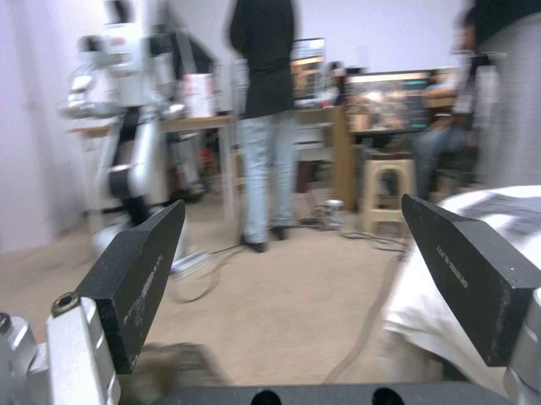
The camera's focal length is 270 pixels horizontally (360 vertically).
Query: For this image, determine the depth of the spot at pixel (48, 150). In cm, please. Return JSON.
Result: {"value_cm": 213.7}
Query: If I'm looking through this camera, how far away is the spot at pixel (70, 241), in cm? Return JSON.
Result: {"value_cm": 211.8}
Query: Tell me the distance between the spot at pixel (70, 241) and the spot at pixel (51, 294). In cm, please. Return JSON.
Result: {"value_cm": 75.3}
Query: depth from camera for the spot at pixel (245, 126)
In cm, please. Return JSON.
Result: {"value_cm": 174.3}
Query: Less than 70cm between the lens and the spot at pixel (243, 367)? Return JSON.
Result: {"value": false}
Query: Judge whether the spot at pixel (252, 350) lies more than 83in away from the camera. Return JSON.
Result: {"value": false}
